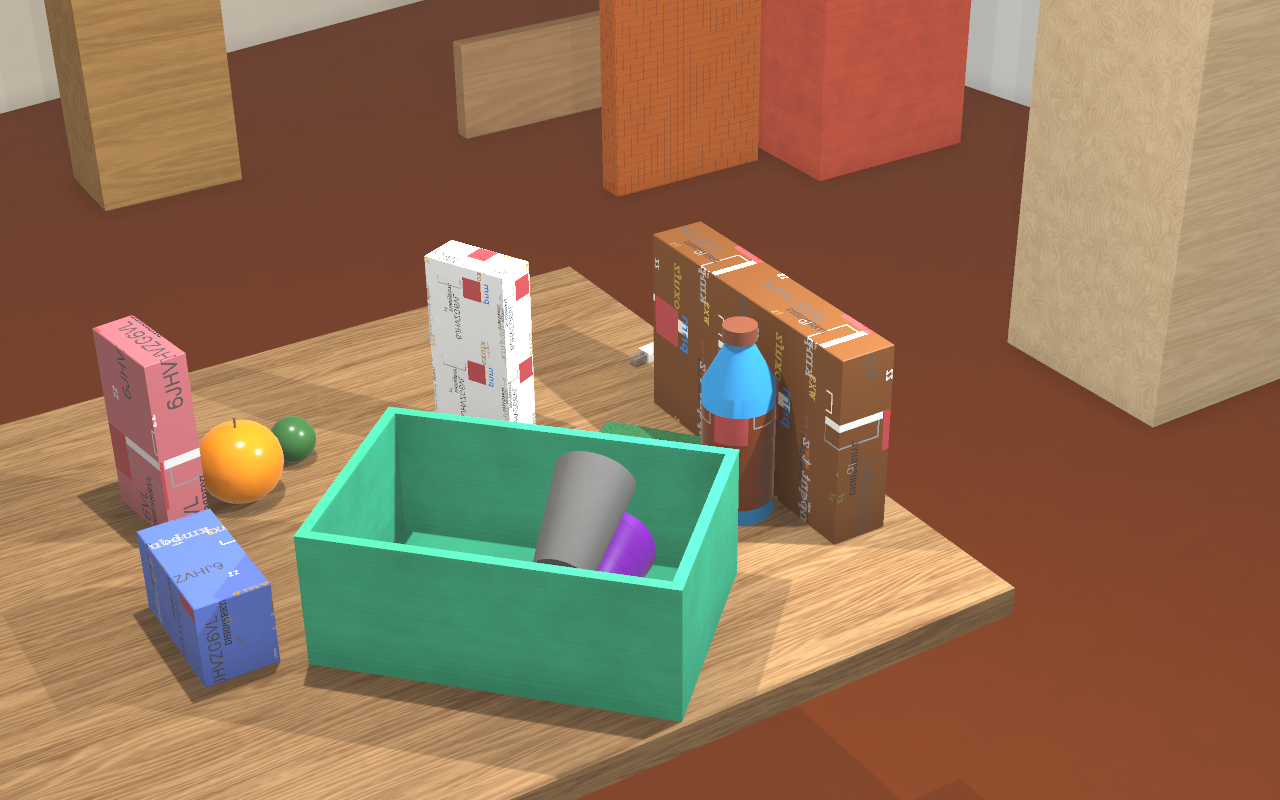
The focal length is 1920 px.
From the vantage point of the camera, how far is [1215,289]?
312.0cm

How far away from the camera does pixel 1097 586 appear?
9.195ft

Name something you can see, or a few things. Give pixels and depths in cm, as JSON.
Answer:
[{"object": "cup", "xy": [583, 510], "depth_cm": 146.6}]

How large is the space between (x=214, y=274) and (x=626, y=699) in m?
2.48

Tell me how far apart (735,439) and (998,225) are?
2.40 meters

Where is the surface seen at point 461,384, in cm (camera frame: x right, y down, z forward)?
(-16.3, -1.4, 175.3)

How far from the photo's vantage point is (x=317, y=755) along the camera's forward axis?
1.41 m

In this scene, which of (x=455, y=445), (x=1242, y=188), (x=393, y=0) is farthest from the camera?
(x=393, y=0)

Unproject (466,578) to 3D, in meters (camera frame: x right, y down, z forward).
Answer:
(-0.128, 0.132, 1.420)

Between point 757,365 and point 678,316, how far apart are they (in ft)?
0.57

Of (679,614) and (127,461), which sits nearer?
(679,614)

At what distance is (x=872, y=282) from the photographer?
3.67 m

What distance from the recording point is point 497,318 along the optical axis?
5.547ft

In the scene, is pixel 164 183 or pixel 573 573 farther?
pixel 164 183

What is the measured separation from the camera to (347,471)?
1.52 meters

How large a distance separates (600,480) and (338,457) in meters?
0.38

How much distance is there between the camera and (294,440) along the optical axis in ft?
5.70

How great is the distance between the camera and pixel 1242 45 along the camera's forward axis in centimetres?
290.1
